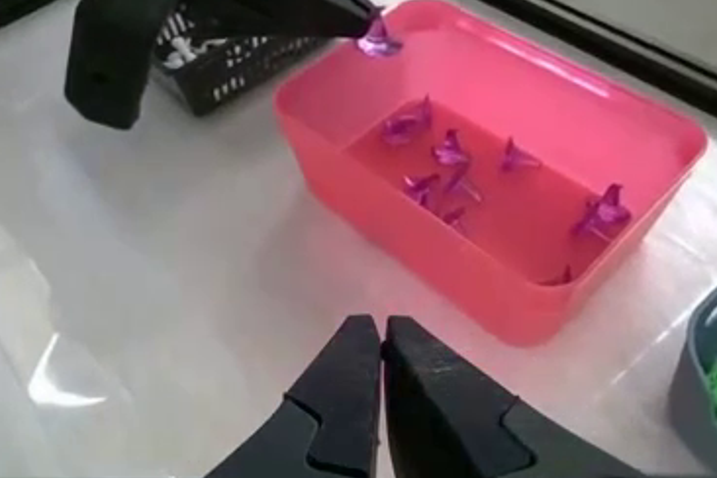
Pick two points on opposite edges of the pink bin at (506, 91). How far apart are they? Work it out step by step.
Physical size ≈ 13.5 cm
Opposite edges: (391, 253), (547, 52)
Size in the image = √((547 - 391)² + (253 - 52)²) = 254 px
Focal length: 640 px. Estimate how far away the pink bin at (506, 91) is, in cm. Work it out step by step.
Depth = focal length · physical size / size in the image = 640 · 13.5 / 254 = 34.0 cm
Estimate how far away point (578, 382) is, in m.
0.29
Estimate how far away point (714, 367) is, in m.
0.28
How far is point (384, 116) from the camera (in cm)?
40.1
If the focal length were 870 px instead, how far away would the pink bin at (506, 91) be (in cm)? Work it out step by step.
Depth = focal length · physical size / size in the image = 870 · 13.5 / 254 = 46.2 cm
